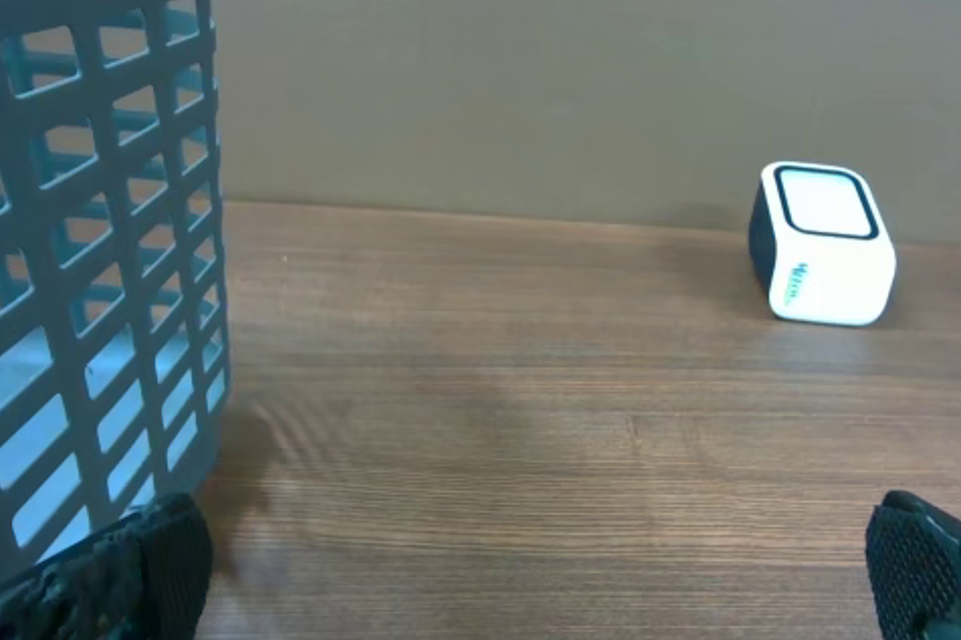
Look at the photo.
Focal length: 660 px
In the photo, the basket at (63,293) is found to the left of the gripper.
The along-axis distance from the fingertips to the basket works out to 8.7 cm.
